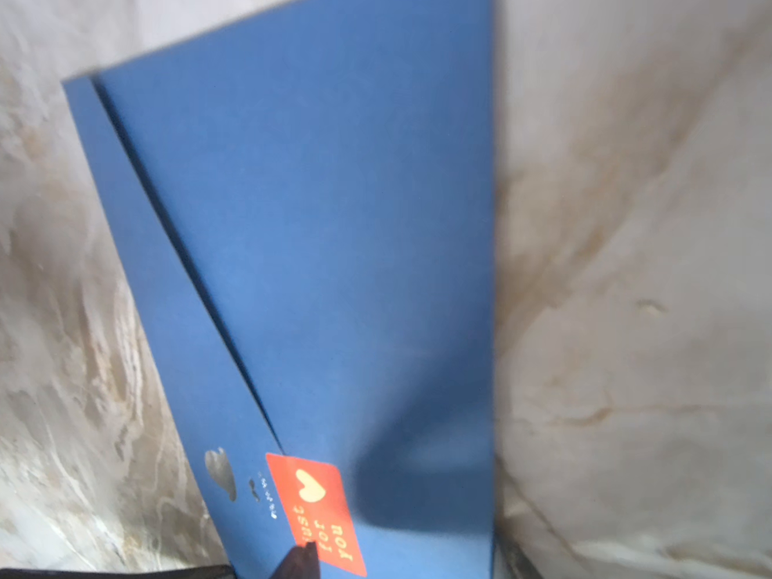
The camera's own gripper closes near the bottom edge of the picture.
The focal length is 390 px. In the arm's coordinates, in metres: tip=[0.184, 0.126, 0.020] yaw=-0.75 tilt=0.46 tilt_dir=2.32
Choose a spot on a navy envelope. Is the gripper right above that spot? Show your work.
Navy envelope: at (290, 146)
Spot straight below the gripper: (418, 541)
Error right in the picture: about -0.029 m
Error up in the picture: about 0.087 m
Picture right, in the arm's axes = (cos(yaw), sin(yaw)) = (cos(-0.75), sin(-0.75)) = (0.732, -0.682)
Picture up, in the arm's axes = (-sin(yaw), cos(yaw)) = (0.682, 0.732)
Move = error right * picture right + error up * picture up = -0.029 * (0.732, -0.682) + 0.087 * (0.682, 0.732) = (0.038, 0.083) m
Goal = tip + move = (0.184, 0.126) + (0.038, 0.083) = (0.222, 0.209) m
Length of the move = sqrt(0.038^2 + 0.083^2) = 0.091 m
Lined up (within 0.02 m)? 0.091 >= 0.02, so no
